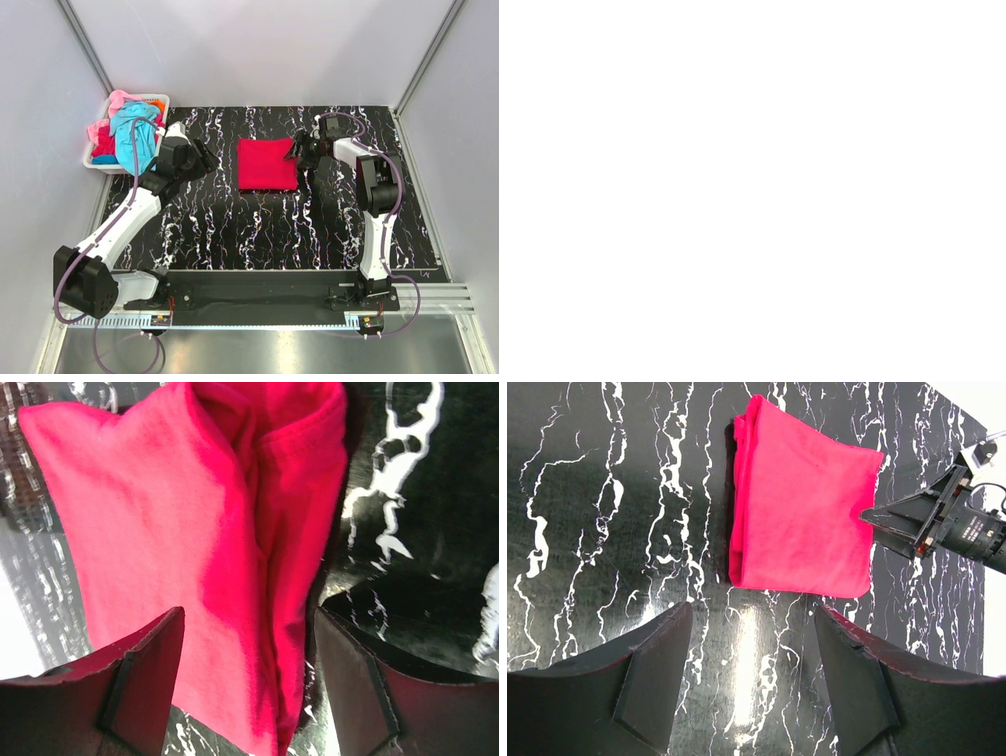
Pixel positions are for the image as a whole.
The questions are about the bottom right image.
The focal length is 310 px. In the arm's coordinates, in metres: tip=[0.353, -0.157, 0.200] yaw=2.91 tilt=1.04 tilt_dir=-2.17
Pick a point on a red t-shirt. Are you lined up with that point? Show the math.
Red t-shirt: at (803, 515)
Where the gripper would land if lowered vertically: (658, 600)
Gap right in the image ≈ 0.162 m
Gap up in the image ≈ 0.104 m
Image right, in the arm's axes = (cos(yaw), sin(yaw)) = (cos(2.91), sin(2.91)) = (-0.973, 0.230)
Image up, in the arm's axes = (-sin(yaw), cos(yaw)) = (-0.230, -0.973)
Move = gap right * image right + gap up * image up = 0.162 * (-0.973, 0.230) + 0.104 * (-0.230, -0.973) = (-0.182, -0.064) m
New position = tip + move = (0.353, -0.157) + (-0.182, -0.064) = (0.171, -0.221) m
Length of the move = sqrt((-0.182)^2 + (-0.064)^2) = 0.193 m
Lined up (within 0.02 m)? 0.193 >= 0.02, so no
